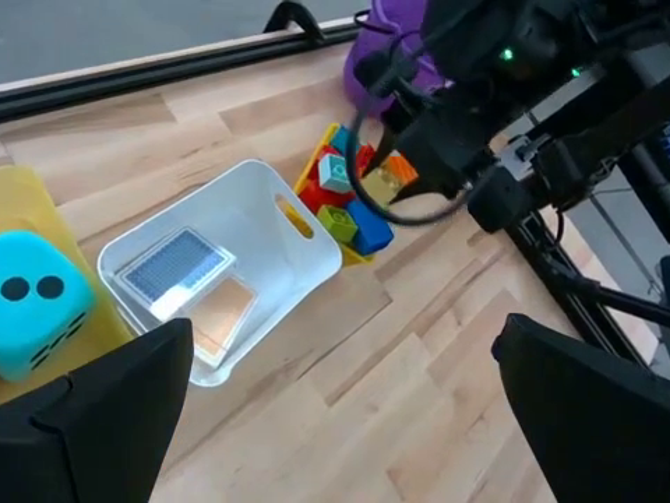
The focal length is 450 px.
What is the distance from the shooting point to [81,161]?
0.427m

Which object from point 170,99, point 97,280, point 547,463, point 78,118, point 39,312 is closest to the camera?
point 547,463

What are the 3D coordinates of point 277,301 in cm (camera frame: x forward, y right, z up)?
(47.4, -6.2, -5.2)

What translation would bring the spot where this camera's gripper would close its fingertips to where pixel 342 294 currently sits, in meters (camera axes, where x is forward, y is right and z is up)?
(0.417, 0.005, -0.029)

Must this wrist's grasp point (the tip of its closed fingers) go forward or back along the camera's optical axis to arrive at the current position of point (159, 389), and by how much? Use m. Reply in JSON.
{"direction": "back", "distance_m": 0.025}

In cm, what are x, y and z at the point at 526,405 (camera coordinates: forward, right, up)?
(9.5, 3.9, -3.2)

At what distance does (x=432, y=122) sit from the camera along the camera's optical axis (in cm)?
34.0

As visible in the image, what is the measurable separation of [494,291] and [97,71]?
1.901 feet

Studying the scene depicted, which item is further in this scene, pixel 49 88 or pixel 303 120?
pixel 303 120

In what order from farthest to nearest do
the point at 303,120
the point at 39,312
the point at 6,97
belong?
the point at 303,120, the point at 6,97, the point at 39,312

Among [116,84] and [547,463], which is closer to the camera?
[547,463]

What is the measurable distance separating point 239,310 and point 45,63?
1383 mm

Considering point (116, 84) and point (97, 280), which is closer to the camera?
point (97, 280)

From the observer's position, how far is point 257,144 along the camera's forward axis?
1.801ft

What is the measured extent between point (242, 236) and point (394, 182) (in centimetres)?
16.9

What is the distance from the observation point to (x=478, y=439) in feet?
1.792

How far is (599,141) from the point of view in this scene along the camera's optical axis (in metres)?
0.587

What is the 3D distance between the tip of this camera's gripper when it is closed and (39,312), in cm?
27.1

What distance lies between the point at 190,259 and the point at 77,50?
1.408m

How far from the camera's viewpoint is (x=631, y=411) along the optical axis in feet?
0.228

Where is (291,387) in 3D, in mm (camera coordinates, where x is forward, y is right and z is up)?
(450, -45, -137)

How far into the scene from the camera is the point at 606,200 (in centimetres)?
274.9

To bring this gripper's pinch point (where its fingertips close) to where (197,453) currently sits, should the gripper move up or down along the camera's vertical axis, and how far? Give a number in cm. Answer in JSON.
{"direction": "down", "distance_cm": 15.5}

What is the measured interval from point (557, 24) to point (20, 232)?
1.265 feet

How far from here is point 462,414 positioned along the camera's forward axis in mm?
549

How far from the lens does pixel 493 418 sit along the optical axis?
1.878 ft

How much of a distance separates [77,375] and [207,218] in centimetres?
40.6
